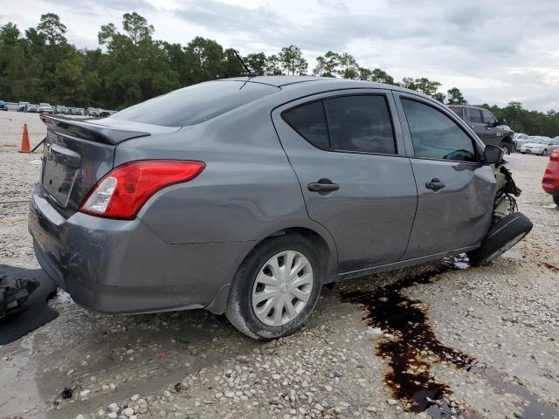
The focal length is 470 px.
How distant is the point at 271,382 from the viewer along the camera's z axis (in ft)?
8.32

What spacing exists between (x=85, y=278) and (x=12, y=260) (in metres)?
2.20

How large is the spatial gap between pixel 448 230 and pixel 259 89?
78.6 inches

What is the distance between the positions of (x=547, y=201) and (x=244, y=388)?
30.6 ft

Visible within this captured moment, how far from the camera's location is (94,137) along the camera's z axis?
2.38 meters

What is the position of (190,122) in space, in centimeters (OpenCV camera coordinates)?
(-51, -50, 268)

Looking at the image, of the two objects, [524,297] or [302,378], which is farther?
[524,297]

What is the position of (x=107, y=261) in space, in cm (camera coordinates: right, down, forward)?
(-82, 25, 223)

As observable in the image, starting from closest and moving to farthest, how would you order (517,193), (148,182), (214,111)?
(148,182) < (214,111) < (517,193)

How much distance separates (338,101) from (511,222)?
2402mm

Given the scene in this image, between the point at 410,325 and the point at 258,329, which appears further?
the point at 410,325

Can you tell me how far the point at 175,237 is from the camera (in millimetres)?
2342

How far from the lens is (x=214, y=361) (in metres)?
2.70

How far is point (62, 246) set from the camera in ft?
7.86

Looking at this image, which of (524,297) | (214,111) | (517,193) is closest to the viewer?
(214,111)

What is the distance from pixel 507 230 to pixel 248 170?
2.99m

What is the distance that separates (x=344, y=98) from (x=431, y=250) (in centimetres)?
149

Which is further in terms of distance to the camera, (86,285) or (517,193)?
(517,193)

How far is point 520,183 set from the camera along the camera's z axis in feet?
41.7

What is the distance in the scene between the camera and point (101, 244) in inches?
87.4

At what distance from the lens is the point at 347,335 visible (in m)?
3.11

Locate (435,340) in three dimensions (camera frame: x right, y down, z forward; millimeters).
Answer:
(1044, 880, 3119)

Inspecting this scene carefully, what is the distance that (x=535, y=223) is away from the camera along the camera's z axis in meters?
7.07
